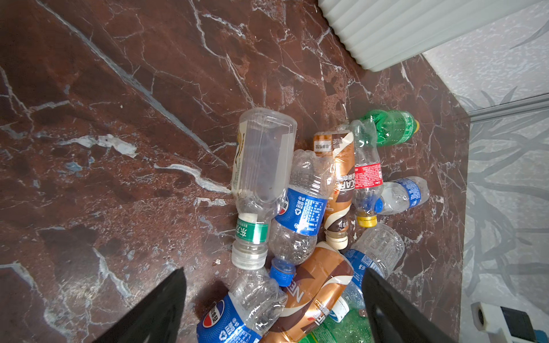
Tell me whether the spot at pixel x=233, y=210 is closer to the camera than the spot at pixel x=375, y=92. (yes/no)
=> yes
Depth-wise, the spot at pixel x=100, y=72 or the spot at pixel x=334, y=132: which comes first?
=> spot at pixel x=100, y=72
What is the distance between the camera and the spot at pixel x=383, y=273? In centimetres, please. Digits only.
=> 28.4
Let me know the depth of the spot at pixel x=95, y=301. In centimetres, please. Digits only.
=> 17.4
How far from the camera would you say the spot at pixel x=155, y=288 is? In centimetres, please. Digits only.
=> 7.9
